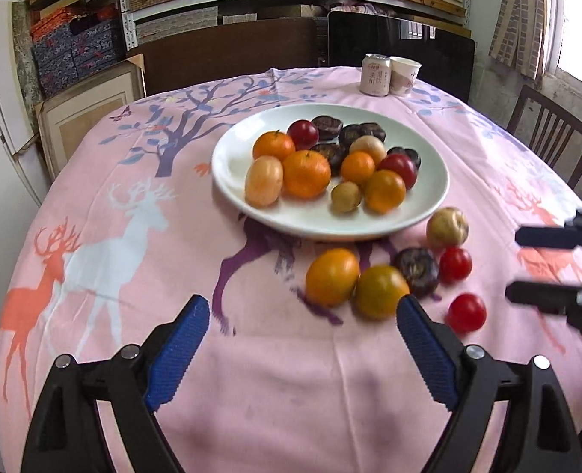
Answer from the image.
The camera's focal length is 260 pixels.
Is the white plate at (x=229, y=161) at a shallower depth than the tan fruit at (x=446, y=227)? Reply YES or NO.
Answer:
NO.
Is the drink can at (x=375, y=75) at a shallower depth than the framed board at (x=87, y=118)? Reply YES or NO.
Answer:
YES.
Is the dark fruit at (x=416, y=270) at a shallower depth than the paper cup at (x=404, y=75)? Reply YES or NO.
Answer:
YES.
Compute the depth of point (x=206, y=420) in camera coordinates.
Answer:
12.8 cm.
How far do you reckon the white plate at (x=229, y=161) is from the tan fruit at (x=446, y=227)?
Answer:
22.4 cm.
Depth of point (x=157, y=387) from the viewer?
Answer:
6.3 cm.
